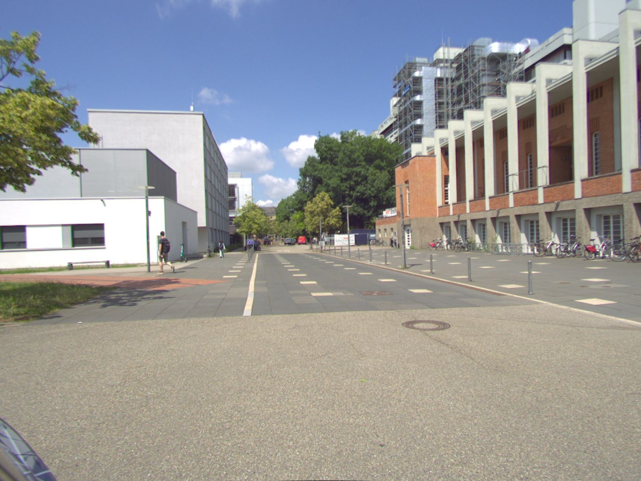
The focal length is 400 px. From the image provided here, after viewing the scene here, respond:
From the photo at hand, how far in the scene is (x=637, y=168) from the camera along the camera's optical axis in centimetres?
1830

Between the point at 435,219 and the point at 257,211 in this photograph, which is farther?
the point at 257,211

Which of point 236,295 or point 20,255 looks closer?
point 236,295

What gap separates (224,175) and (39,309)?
227ft

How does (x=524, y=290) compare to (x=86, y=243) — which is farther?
(x=86, y=243)

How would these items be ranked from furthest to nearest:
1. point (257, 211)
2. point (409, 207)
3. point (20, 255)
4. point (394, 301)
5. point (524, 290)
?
point (257, 211)
point (409, 207)
point (20, 255)
point (524, 290)
point (394, 301)

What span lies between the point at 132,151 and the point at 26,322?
24.4m

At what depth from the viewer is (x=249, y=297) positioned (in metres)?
10.4

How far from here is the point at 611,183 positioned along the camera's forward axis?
19.6 m

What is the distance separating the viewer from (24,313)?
827cm

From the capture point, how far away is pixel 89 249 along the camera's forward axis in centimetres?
2666

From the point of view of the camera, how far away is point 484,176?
30.6 metres

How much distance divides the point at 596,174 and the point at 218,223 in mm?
49770

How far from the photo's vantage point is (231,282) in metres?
14.3

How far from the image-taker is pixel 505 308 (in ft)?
27.3

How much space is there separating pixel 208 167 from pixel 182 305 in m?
45.3

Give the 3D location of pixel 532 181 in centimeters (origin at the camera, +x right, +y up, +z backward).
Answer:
(1596, 430, -2984)

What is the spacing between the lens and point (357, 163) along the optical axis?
221 ft

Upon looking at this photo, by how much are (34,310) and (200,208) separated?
127 feet

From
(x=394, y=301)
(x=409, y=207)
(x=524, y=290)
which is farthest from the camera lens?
(x=409, y=207)

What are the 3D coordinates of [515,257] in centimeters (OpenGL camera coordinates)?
(1151, -99, -2335)

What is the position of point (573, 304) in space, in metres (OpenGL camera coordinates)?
(5.40, -1.33, -8.43)

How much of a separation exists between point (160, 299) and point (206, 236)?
129ft
